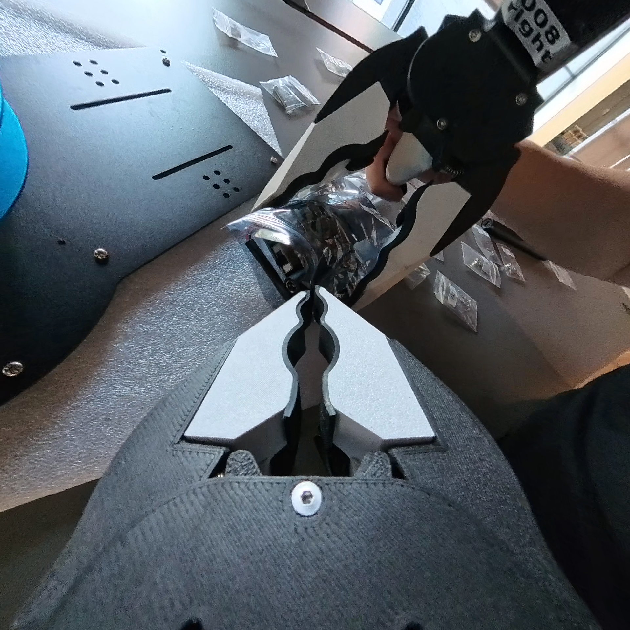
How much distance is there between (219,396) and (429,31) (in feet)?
15.886

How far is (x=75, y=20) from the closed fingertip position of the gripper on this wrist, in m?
0.240

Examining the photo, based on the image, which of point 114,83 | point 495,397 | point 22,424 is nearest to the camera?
point 22,424

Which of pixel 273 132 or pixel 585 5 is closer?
pixel 585 5

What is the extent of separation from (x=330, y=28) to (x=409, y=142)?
413 millimetres

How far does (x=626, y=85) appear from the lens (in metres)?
4.060

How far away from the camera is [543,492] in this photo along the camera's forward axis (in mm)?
178

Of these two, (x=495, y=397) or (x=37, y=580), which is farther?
(x=495, y=397)

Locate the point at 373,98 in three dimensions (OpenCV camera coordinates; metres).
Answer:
(0.032, -0.118, 0.144)

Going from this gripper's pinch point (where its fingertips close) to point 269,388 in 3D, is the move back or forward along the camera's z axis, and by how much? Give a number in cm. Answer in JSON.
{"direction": "back", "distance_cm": 7.5}

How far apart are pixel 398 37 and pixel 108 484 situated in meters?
0.844

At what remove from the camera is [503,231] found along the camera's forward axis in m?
0.372

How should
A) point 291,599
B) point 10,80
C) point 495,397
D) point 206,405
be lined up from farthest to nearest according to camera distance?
point 495,397 → point 10,80 → point 206,405 → point 291,599

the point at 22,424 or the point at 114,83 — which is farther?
the point at 114,83

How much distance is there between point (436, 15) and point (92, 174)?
15.565ft

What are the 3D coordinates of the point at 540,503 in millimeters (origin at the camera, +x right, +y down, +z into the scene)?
(149, 125, 175)

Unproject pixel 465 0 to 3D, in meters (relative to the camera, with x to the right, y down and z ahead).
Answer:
(1.704, -3.559, 2.988)

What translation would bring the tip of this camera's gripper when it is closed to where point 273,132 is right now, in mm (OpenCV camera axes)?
(-36, -146, 79)

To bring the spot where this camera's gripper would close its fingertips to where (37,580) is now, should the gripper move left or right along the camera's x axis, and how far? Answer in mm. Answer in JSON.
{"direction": "left", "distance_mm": 89}

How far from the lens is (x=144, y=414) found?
113mm

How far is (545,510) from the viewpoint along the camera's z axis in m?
0.171

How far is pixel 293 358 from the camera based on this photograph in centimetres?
10.5

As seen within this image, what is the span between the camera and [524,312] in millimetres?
330

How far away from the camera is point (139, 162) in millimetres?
152

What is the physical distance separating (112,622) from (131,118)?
0.220 m

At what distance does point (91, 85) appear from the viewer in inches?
6.17

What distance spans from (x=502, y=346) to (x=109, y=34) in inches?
16.46
